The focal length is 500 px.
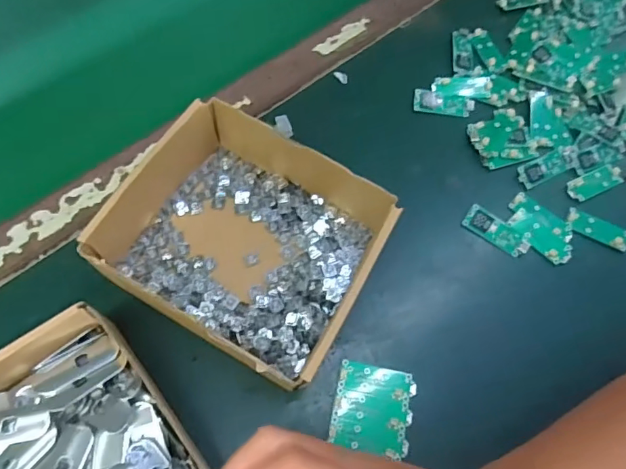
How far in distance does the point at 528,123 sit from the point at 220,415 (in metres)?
0.342

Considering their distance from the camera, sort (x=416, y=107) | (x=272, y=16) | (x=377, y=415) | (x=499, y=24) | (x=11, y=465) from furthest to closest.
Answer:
1. (x=272, y=16)
2. (x=499, y=24)
3. (x=416, y=107)
4. (x=377, y=415)
5. (x=11, y=465)

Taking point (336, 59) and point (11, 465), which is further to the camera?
point (336, 59)

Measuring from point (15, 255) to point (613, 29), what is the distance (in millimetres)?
554

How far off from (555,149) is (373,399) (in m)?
0.260

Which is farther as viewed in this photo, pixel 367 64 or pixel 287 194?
pixel 367 64

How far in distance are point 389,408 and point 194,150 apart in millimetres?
234

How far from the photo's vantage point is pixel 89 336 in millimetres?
314

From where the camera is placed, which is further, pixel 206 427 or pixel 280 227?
pixel 280 227

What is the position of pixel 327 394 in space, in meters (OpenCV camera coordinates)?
(0.010, 0.106, 0.331)

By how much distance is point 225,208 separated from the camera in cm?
38.1

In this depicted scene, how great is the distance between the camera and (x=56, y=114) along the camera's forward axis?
0.473m

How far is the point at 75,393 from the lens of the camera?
0.971ft

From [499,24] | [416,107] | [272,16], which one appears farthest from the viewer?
[272,16]

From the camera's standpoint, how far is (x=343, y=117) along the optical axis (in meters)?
0.427

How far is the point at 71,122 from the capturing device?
1.580 ft

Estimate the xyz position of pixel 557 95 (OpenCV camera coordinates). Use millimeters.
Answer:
(215, -122, 439)

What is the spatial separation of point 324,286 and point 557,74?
0.294m

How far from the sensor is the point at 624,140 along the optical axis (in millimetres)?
422

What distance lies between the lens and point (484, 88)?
0.440 m

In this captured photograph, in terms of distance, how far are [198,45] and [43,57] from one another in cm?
15.2

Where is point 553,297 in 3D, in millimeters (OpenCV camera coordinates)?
(184, 48, 382)

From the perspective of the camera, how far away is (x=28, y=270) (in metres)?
0.356
